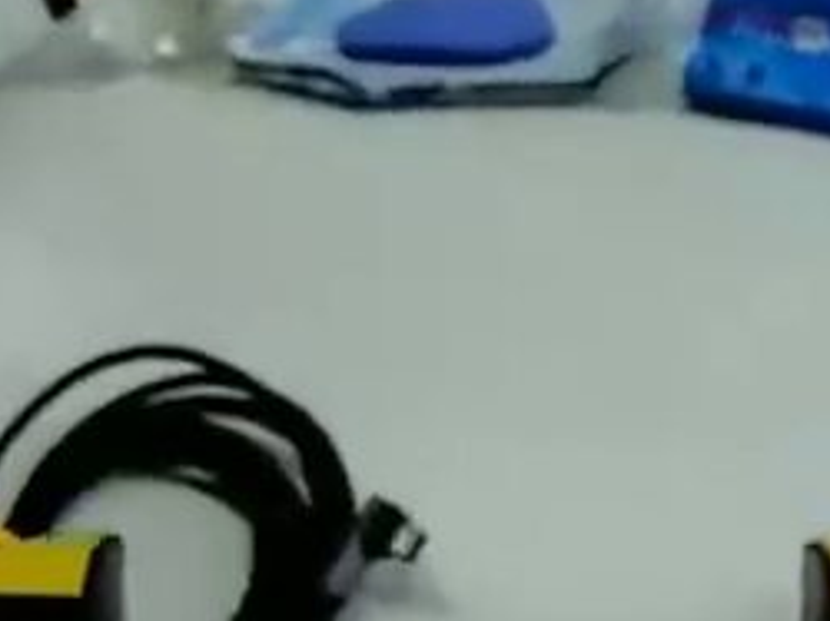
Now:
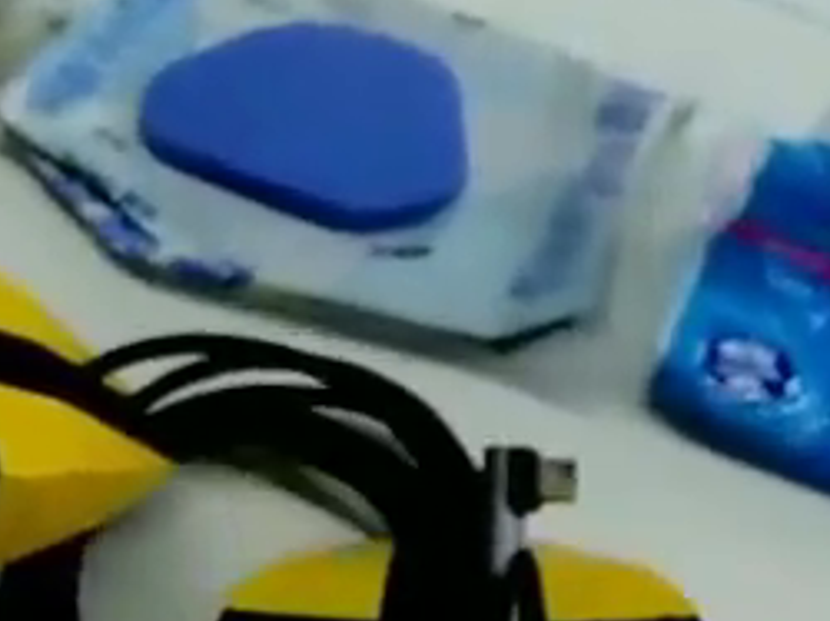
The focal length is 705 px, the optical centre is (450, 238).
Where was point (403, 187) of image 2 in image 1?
[517, 37]
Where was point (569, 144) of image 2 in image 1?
[613, 5]
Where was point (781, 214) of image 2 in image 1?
out of view
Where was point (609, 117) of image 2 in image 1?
out of view
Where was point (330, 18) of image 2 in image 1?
out of view
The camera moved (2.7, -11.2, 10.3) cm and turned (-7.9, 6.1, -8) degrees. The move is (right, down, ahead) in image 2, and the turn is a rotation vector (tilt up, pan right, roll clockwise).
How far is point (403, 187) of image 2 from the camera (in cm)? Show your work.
Match in image 1: (517, 37)
Lens distortion: small
Without the rotation = (517, 37) rotated by (7.9, -6.1, 8) degrees = (479, -64)
Disparity in y = -64 - 187 = -251 px
Pixels from centre = -64 - 238 = -302 px
Depth = (focal length · move down - pixels from centre · move ahead) / disparity = (705 · (-11.2) - (-302) · 10.3) / (-251) = (-7896 - (-3110.6)) / (-251) = -4785.4 / (-251) = 19.1 cm
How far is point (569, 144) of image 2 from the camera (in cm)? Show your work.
Match in image 1: (613, 5)
Lens distortion: too large to triangulate
Depth ≈ 19.1 cm
